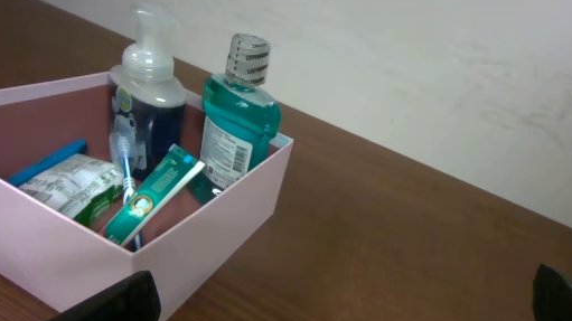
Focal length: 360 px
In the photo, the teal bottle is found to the left of the gripper.
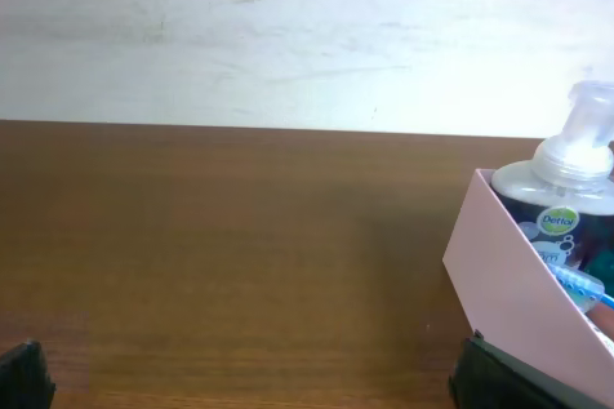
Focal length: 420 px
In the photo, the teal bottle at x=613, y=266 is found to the right of the gripper.
